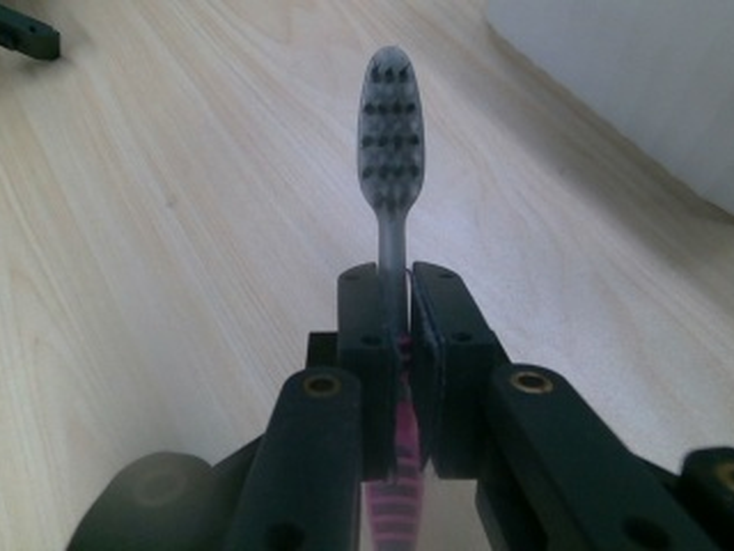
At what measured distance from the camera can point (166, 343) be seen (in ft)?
0.640

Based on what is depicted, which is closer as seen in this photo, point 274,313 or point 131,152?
point 274,313

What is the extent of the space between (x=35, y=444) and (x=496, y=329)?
18.2cm

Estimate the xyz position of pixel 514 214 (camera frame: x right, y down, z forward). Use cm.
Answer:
(5.4, -2.2, 18.6)

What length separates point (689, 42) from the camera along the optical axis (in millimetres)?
133

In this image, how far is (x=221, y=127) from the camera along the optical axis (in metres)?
0.229

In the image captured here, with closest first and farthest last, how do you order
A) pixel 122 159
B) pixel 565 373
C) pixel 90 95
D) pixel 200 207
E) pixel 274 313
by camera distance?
pixel 565 373 → pixel 274 313 → pixel 200 207 → pixel 122 159 → pixel 90 95

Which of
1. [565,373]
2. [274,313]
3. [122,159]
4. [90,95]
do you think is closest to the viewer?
[565,373]

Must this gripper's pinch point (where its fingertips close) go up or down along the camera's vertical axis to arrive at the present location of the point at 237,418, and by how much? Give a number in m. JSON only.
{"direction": "down", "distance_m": 0.046}

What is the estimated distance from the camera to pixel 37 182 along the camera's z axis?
241mm

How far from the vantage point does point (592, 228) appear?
17.8cm

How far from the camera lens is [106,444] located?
0.607 ft

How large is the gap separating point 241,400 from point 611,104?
16.9 centimetres

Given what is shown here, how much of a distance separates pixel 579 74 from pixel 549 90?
0.020m

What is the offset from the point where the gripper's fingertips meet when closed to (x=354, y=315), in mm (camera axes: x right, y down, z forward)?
(-7, 1, -26)

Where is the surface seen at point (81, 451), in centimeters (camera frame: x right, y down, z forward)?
(-10.9, 6.7, 18.6)

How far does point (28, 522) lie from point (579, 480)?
0.207m

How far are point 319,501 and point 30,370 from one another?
20.5 cm

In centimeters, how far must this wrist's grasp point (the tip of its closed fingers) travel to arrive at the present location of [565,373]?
8.2

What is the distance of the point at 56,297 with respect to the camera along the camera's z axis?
213 millimetres

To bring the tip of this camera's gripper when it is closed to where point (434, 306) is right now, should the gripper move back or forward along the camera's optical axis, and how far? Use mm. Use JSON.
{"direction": "back", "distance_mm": 25}

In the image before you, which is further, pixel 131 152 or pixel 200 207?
pixel 131 152

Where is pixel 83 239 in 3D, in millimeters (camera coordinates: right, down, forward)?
(-129, -16, 221)

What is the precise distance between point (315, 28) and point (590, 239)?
0.160 metres

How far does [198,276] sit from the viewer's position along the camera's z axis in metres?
0.203

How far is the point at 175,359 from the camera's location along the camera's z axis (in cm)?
19.2

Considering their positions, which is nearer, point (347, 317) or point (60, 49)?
point (347, 317)
